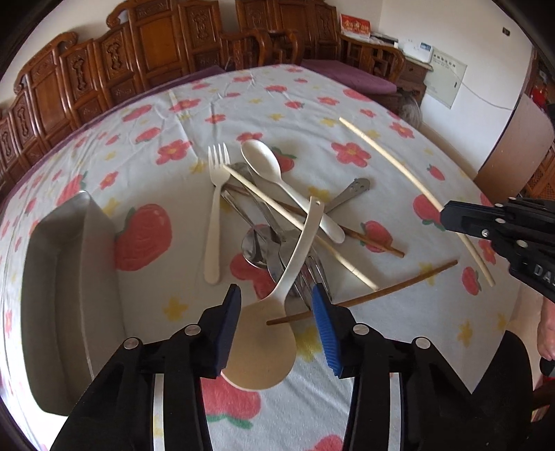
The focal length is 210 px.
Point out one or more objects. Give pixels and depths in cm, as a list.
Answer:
- cream ladle [267, 347]: 12.2 cm

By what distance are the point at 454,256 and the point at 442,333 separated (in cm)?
9.2

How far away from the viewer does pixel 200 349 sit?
6.9 centimetres

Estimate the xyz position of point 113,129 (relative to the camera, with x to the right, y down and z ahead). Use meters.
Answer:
(-0.363, -0.237, 0.323)

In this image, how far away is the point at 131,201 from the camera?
20.8cm

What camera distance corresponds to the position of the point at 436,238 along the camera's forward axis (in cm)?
18.9

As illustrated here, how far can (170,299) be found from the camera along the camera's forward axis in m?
0.154

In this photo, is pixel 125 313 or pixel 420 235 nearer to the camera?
pixel 125 313

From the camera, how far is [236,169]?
0.224 m

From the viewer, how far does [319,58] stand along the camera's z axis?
3.321 ft

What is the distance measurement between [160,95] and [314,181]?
1.606 ft

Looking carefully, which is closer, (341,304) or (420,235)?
(341,304)

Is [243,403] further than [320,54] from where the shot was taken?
No

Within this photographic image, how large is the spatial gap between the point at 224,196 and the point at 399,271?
0.184 m

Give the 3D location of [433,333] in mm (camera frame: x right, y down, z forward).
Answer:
(139, 87, 137)

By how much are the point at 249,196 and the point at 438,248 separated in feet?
0.690

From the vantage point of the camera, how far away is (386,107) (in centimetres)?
88.5

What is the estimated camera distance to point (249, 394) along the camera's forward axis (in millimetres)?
119
